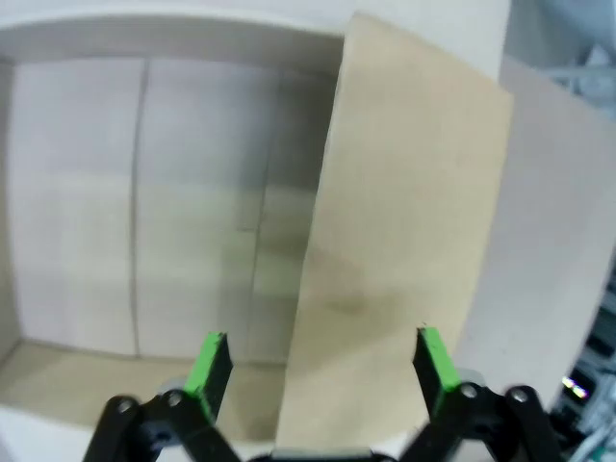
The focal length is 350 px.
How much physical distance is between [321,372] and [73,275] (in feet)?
0.71

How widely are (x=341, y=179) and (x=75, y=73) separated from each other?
8.81 inches

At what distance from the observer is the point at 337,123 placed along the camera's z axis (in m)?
0.12

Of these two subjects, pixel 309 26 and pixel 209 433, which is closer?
pixel 209 433

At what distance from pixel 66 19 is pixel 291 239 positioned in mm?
216

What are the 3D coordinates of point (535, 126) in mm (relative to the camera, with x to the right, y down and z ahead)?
(236, -117, 296)

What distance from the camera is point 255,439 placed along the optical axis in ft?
0.68

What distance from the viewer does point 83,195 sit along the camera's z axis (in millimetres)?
225

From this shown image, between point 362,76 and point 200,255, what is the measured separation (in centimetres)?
18.7

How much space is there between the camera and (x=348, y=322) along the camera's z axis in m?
0.15

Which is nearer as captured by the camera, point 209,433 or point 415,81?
point 209,433

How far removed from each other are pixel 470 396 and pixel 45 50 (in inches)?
11.64

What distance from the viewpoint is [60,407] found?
18.9 centimetres

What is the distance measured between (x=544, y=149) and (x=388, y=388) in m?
0.30

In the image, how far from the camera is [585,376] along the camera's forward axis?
4.128 feet

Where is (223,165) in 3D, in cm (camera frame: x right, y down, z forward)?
(-6.2, -5.3, 24.3)

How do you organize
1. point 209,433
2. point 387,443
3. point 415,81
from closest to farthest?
1. point 209,433
2. point 415,81
3. point 387,443

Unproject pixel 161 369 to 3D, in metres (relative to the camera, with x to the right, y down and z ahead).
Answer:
(-0.126, 0.112, 0.264)

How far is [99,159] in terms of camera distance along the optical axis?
221 mm

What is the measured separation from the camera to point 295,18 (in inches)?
5.57

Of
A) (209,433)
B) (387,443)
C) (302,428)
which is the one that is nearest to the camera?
(209,433)

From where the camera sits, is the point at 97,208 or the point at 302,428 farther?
the point at 97,208

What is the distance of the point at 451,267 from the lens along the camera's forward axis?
0.18 m
